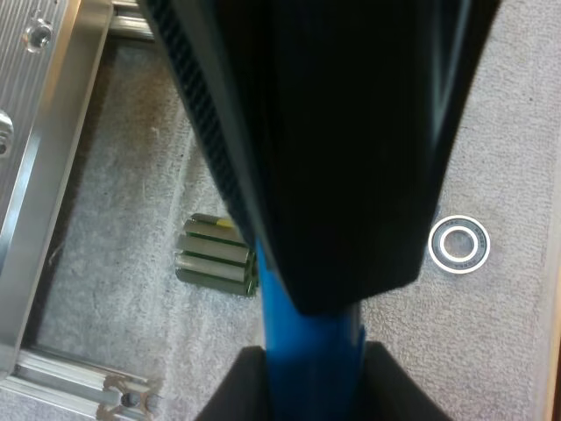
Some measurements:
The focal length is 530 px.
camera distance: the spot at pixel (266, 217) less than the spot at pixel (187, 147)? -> Yes
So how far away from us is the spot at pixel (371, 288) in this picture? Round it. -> ~8 centimeters
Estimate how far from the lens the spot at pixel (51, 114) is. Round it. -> ~29 centimeters
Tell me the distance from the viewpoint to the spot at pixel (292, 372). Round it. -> ~8 centimeters
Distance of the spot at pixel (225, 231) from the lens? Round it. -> ~28 centimeters
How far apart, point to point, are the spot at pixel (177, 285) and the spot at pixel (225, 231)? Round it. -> ~5 centimeters
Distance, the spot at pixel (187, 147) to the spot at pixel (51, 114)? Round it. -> ~7 centimeters
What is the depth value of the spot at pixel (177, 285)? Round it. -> ~31 centimeters
